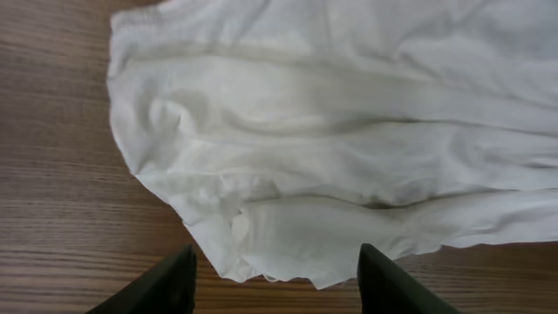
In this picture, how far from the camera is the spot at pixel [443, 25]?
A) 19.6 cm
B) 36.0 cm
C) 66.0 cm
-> A) 19.6 cm
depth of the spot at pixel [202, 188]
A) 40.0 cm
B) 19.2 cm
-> B) 19.2 cm
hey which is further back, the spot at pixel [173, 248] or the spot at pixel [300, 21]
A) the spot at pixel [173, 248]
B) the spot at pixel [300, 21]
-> A) the spot at pixel [173, 248]
